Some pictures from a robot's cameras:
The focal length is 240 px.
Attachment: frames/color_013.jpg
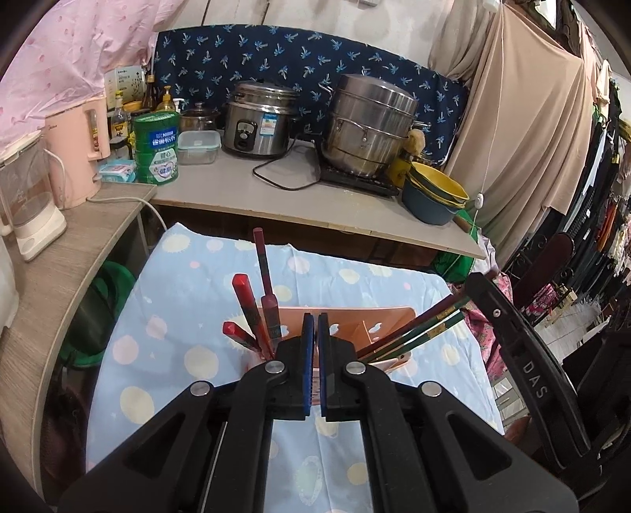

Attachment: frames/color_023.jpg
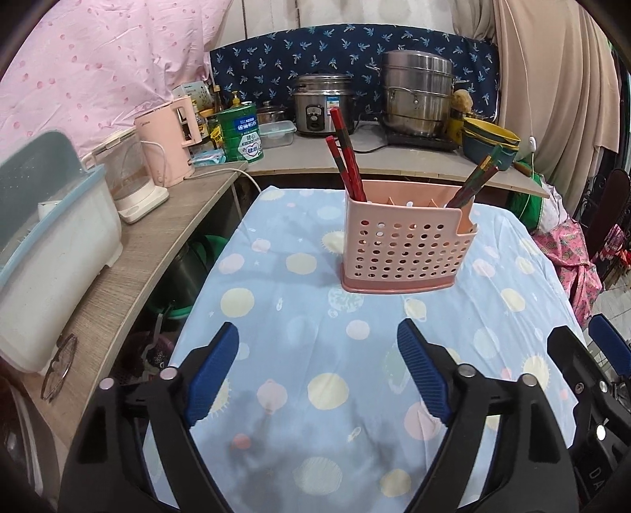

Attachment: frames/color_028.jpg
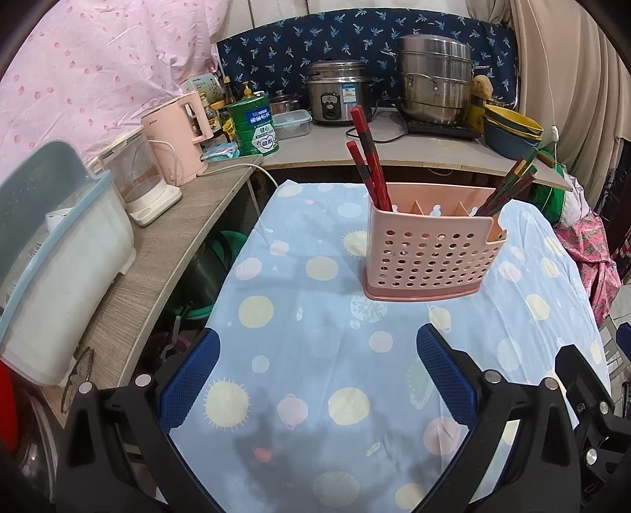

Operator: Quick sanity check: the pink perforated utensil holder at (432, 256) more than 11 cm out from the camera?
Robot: yep
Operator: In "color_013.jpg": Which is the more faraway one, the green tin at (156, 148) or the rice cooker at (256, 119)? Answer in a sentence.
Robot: Between the green tin at (156, 148) and the rice cooker at (256, 119), the one lying at greater depth is the rice cooker.
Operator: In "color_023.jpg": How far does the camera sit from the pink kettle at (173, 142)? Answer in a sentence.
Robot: The camera sees the pink kettle at (173, 142) at a depth of 54.0 cm.
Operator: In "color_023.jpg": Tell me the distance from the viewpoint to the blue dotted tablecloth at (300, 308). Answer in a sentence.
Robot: The camera is separated from the blue dotted tablecloth at (300, 308) by 32.7 cm.
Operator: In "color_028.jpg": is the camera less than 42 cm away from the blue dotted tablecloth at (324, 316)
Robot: yep
